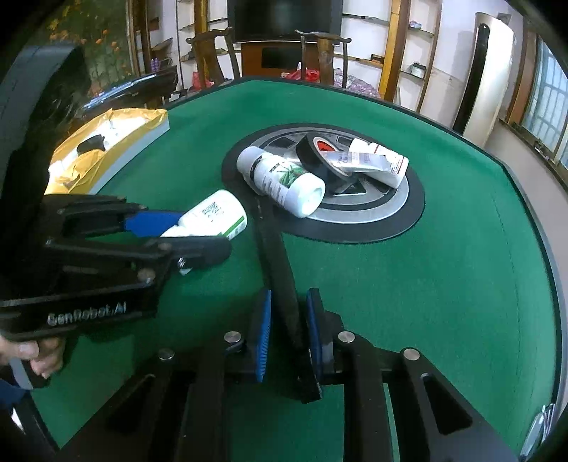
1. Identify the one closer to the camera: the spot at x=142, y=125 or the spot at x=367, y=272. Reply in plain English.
The spot at x=367, y=272 sits closer.
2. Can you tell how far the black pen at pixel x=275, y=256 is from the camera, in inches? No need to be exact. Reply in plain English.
Estimated at 6 in.
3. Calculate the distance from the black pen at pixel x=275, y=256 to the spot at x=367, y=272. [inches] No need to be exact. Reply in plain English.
That's roughly 3 in.
